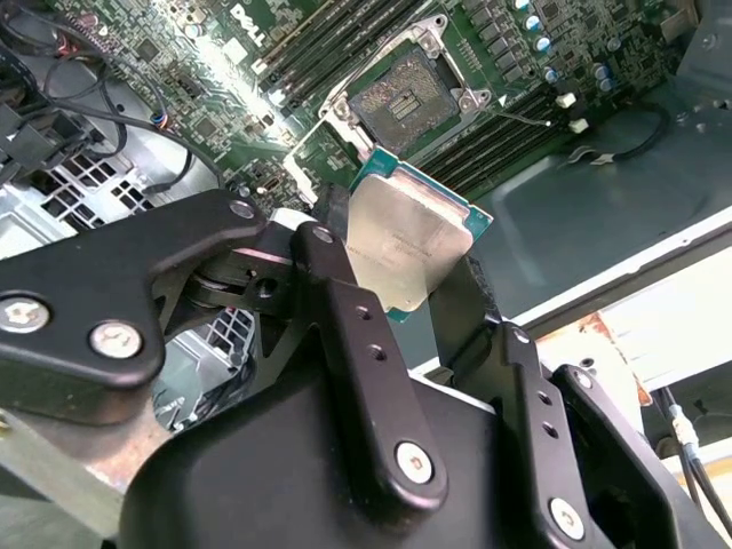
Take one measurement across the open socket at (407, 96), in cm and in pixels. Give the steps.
True size ≈ 8.7 cm
Endpoints: (344, 140), (455, 64)
Size in pixels = √((455 - 344)² + (140 - 64)²) = 135 px
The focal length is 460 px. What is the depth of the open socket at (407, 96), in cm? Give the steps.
Distance from the camera = focal length × true size / size in pixels = 460 × 8.7 / 135 = 29.6 cm
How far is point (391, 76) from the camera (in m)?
0.298
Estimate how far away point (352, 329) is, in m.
0.080
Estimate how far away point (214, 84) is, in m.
0.307
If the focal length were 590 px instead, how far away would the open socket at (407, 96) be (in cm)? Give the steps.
Distance from the camera = focal length × true size / size in pixels = 590 × 8.7 / 135 = 38.0 cm
